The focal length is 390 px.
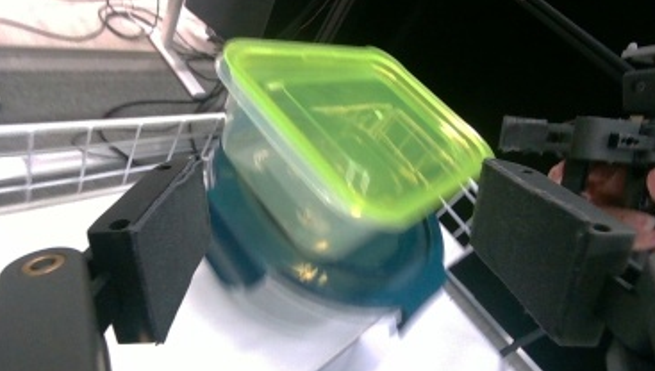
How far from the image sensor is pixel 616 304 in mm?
76

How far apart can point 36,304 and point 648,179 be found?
34.3 centimetres

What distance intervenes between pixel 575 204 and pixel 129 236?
0.093 m

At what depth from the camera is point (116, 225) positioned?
7.5cm

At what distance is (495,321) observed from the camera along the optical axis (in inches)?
26.15

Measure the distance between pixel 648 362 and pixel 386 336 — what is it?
49.5cm

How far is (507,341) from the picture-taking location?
647 mm

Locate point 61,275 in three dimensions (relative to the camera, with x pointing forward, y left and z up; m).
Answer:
(0.065, 0.046, -0.016)

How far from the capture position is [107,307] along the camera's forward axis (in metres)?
0.072

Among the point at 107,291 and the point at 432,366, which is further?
the point at 432,366

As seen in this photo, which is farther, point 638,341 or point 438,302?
point 438,302

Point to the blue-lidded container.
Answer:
(331, 273)

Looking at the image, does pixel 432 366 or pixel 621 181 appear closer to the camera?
pixel 621 181

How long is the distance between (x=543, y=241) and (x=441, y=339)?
554 millimetres

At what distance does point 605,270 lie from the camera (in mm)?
79

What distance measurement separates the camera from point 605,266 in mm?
79

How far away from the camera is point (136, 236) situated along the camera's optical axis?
7.3 centimetres

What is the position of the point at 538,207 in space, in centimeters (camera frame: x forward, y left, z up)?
(9.1, -4.9, -0.5)
